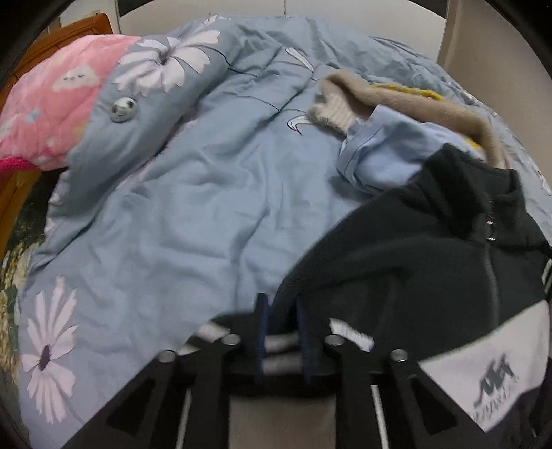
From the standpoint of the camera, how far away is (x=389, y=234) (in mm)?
140

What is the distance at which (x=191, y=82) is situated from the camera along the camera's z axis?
7.61 inches

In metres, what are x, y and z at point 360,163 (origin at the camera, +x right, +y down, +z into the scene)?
(0.070, -0.067, 0.162)

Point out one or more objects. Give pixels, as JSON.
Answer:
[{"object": "black fleece jacket", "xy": [431, 263]}]

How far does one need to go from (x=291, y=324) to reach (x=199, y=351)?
0.053 metres

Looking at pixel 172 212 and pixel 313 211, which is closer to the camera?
pixel 172 212

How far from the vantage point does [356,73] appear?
364mm

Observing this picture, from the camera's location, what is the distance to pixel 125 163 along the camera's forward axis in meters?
0.183

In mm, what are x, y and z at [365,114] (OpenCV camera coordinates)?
(114, -166, 225)

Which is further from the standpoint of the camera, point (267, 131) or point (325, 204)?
point (267, 131)

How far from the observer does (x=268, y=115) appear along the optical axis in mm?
226

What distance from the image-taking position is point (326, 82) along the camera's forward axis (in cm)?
25.0

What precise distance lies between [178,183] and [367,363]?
0.176 metres

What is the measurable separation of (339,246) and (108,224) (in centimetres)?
23.6

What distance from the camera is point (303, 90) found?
0.919 ft

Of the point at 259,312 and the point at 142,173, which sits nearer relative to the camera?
the point at 259,312

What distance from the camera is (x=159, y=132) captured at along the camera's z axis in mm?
200

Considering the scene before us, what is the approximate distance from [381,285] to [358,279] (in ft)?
0.059
